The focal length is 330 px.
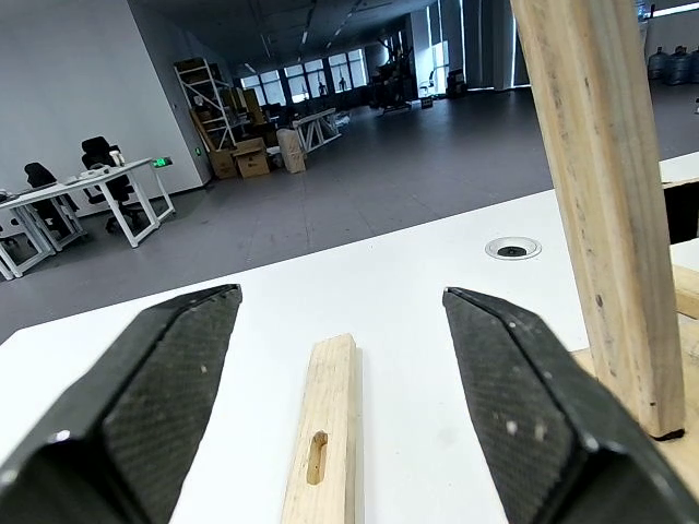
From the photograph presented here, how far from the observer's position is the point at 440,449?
0.671ft

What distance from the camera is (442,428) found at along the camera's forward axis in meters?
0.22

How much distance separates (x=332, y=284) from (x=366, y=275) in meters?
0.04

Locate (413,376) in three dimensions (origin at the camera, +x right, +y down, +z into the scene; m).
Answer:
(0.050, 0.076, 0.258)

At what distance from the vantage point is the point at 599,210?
0.425ft

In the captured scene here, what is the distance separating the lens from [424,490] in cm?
18.6

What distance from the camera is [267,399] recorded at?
0.27 m

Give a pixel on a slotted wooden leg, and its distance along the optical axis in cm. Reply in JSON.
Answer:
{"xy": [324, 442], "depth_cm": 20.9}

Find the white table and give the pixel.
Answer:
(425,286)

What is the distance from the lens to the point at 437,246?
43.0cm

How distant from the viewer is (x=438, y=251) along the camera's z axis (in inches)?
16.47

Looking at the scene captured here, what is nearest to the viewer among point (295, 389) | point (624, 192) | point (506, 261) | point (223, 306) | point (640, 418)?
point (223, 306)

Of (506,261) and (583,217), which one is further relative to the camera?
(506,261)

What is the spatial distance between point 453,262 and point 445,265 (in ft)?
0.04

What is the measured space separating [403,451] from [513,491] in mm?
162

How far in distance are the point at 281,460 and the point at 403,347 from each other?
129 millimetres

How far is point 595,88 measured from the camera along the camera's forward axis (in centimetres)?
11.0

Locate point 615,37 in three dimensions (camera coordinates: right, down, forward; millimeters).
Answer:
(85, -77, 104)

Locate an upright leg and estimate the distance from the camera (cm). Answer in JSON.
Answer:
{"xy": [602, 197], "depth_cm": 12.6}

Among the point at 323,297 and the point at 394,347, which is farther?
the point at 323,297
